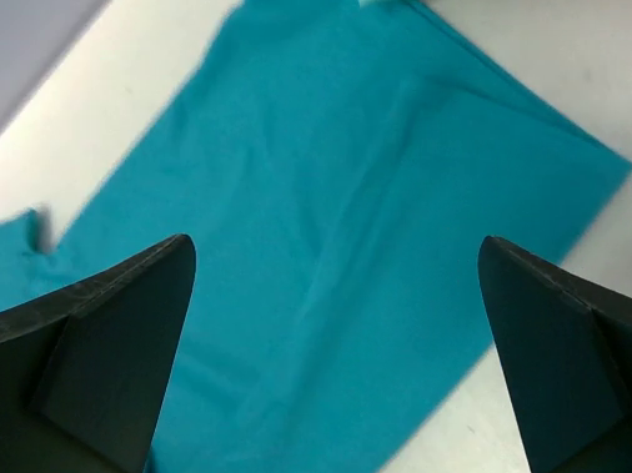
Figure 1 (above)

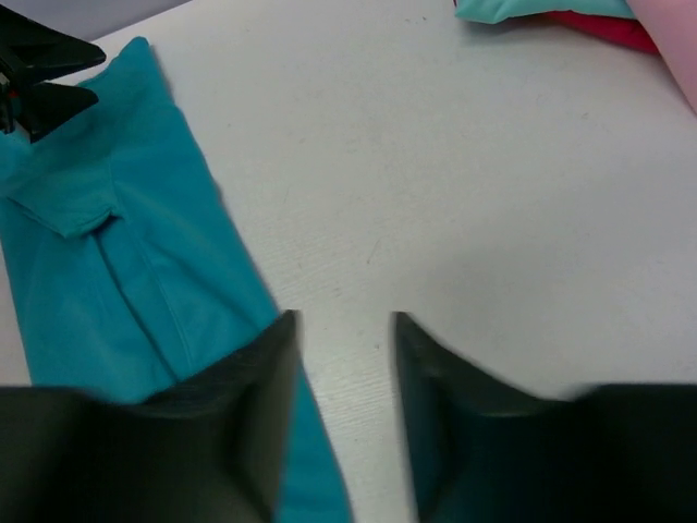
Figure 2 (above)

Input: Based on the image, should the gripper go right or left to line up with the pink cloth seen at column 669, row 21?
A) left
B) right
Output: B
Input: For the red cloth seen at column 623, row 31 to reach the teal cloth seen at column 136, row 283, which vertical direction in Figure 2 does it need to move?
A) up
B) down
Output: B
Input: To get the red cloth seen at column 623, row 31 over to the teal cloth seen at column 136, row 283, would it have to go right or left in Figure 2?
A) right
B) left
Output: B
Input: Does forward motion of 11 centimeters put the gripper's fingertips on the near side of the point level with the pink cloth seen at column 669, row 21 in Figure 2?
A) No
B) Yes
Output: B
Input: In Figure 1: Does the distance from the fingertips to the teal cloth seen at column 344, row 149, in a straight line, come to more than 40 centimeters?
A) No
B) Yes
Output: A
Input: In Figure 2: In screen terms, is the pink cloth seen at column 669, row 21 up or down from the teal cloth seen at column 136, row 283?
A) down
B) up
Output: B
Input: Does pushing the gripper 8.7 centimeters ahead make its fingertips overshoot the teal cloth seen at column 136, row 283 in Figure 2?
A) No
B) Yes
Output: A
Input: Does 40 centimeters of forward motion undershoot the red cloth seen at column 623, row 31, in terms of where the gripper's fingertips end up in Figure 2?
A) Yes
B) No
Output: B
